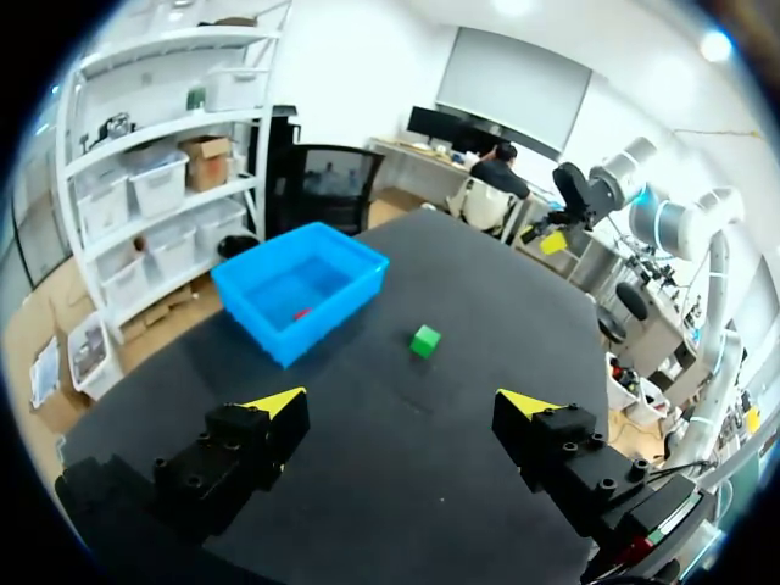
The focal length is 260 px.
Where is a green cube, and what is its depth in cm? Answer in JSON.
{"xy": [425, 343], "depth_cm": 35.7}
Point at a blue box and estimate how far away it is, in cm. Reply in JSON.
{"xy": [271, 333], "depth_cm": 25.0}
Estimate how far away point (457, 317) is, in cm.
46.1
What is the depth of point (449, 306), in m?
0.479
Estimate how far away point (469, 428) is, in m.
0.296
